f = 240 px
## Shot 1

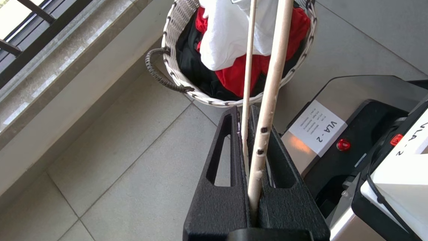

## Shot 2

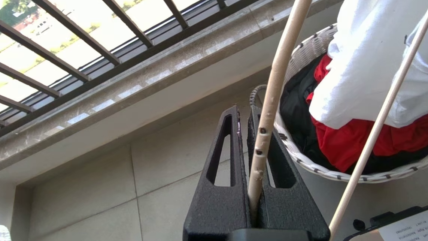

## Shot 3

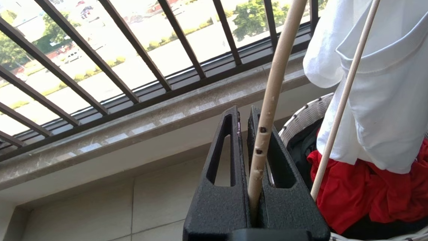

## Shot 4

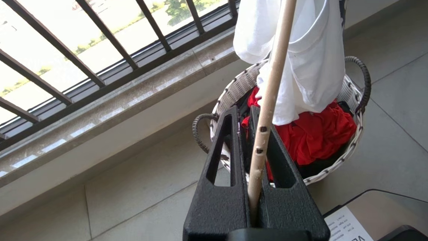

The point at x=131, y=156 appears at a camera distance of 1.08 metres.
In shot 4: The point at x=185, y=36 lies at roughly 0.86 metres from the camera.
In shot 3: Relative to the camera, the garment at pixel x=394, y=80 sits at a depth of 0.31 metres.
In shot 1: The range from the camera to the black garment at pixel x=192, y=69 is 0.63 metres.
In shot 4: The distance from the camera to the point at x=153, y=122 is 0.96 metres.
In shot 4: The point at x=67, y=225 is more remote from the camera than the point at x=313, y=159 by 0.46 metres.
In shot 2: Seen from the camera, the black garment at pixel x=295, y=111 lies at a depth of 0.58 metres.
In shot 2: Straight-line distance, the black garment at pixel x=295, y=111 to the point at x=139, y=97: 0.51 metres.
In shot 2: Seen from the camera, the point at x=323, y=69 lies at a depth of 0.56 metres.
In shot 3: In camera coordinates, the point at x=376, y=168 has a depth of 0.45 metres.
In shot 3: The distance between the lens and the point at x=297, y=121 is 0.64 metres.
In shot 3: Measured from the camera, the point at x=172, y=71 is 0.86 metres away.
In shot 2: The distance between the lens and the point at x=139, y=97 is 0.83 metres.
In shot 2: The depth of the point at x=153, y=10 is 0.74 metres.
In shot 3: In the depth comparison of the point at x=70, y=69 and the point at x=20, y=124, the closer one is the point at x=70, y=69.
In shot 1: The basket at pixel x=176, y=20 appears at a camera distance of 0.65 metres.
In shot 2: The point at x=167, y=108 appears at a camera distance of 0.96 metres.
